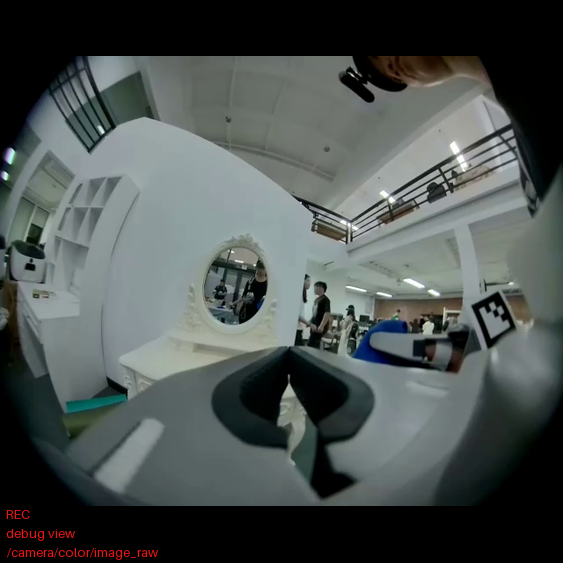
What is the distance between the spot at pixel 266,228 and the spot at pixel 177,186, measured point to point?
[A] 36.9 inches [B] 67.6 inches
A
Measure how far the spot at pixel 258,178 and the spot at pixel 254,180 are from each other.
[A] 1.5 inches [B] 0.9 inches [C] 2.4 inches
C
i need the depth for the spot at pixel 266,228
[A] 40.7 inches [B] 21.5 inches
A
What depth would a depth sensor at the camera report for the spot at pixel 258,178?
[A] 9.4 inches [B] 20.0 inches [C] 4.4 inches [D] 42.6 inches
D
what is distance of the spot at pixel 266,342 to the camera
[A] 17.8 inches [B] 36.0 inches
B
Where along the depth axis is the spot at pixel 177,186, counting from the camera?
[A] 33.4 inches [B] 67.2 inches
A
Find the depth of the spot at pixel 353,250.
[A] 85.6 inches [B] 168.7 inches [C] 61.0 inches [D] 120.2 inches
D
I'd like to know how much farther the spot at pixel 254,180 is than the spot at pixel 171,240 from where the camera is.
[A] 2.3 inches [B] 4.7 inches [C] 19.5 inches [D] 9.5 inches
D
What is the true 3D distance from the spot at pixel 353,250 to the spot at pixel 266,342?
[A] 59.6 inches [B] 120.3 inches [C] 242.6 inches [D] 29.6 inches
B
